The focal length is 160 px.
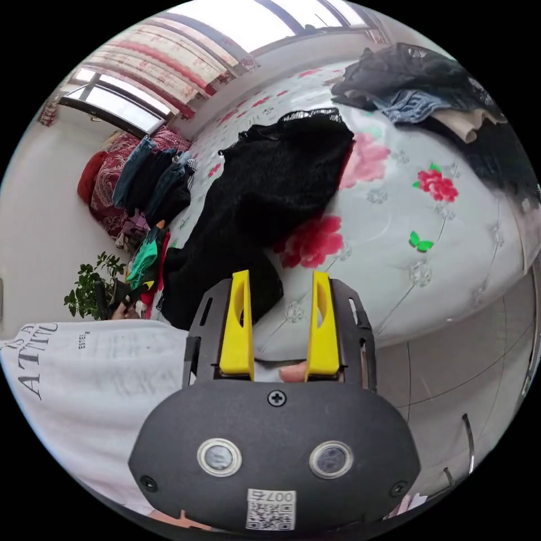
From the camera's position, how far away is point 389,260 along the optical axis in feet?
0.592

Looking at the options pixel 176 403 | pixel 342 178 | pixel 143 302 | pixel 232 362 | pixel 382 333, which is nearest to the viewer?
pixel 176 403

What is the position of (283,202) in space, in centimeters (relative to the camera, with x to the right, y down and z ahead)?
(1.8, -11.2, 22.2)

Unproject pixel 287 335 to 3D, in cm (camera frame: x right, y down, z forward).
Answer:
(2.4, 8.8, 23.1)

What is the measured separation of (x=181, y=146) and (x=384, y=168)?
6.085 feet

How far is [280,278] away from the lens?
0.869 feet

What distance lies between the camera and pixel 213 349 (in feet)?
0.217

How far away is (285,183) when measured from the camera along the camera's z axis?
0.295 meters

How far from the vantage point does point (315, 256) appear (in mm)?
243

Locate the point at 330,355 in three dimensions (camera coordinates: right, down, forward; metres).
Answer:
(0.026, 0.035, 0.062)

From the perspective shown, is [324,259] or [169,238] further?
[169,238]

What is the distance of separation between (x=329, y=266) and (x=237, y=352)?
0.196 metres

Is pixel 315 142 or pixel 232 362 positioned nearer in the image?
pixel 232 362

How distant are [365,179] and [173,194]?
776mm

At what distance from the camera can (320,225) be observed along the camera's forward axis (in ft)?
0.823

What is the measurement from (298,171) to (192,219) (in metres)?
0.448

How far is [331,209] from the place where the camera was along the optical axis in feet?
0.809

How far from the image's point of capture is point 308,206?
23.5cm

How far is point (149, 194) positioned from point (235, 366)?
93.0 cm

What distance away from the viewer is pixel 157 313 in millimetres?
537

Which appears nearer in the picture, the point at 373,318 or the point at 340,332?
the point at 340,332

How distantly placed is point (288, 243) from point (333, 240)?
0.079m

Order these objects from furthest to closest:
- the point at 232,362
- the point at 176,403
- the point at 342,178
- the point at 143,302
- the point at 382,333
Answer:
the point at 143,302 → the point at 342,178 → the point at 382,333 → the point at 232,362 → the point at 176,403
